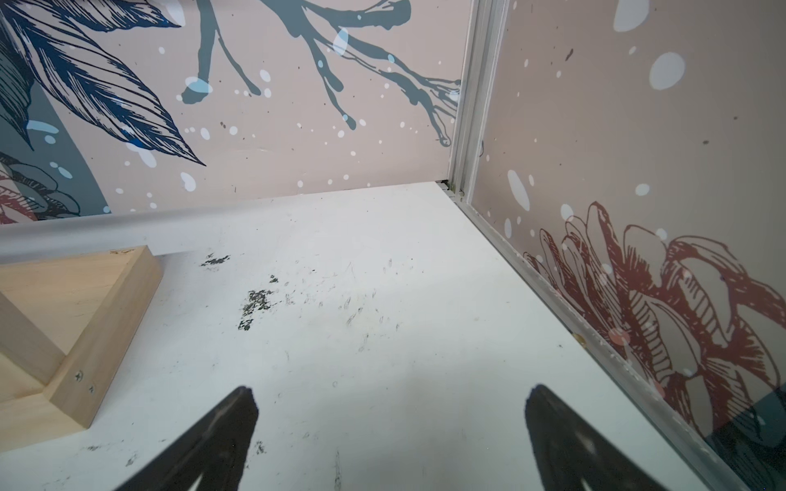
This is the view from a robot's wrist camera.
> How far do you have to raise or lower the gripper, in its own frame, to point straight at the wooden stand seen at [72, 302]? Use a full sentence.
In the gripper frame, the vertical correction needed to align with the wooden stand seen at [72, 302] is 7.5 cm down.
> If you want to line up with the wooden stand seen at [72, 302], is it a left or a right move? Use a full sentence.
To grasp the wooden stand, the jaws have to slide left.
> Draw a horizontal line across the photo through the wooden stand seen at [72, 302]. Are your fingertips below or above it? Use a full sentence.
The fingertips appear below the wooden stand seen at [72, 302] in the photo.
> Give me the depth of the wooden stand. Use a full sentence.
The depth of the wooden stand is 25.9 cm.
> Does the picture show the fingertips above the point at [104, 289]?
No.
